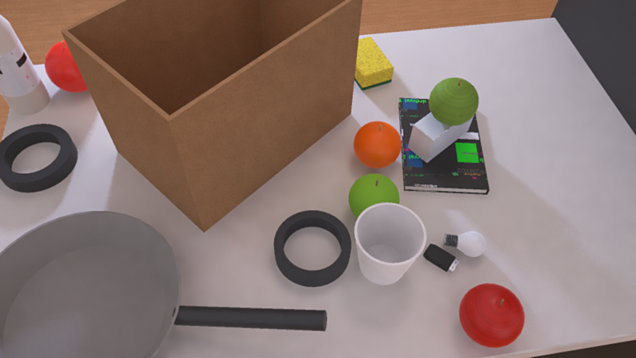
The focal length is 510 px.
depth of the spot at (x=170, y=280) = 24 inches
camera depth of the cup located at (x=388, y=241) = 26 inches
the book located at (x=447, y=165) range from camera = 29 inches
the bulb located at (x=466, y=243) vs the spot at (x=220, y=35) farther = the spot at (x=220, y=35)
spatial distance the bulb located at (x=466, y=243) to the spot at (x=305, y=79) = 12 inches
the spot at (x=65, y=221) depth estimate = 25 inches
